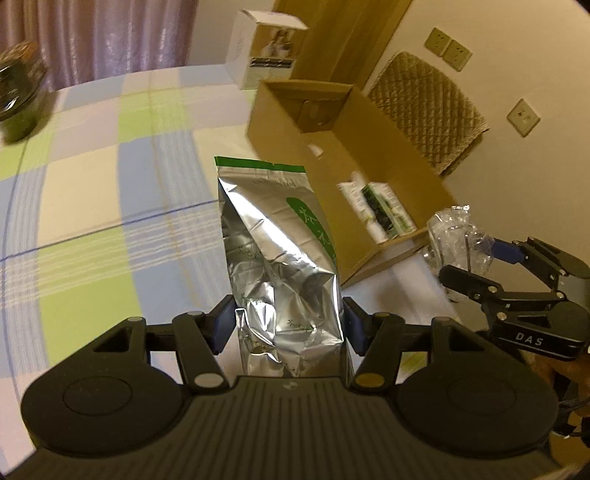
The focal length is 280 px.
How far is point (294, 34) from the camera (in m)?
0.51
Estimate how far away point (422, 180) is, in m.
0.43
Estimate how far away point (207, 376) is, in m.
0.06
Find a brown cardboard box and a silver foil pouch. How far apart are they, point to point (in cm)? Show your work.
Brown cardboard box: pixel (351, 130), depth ~ 55.1 cm
Silver foil pouch: pixel (279, 250), depth ~ 13.7 cm
Difference in the image plane ~ 26.8 cm
Depth difference = 55.1 - 13.7 = 41.4 cm
Straight-line distance = sqrt(difference in the image plane**2 + depth difference**2) = sqrt(26.8**2 + 41.4**2) = 49.3 cm
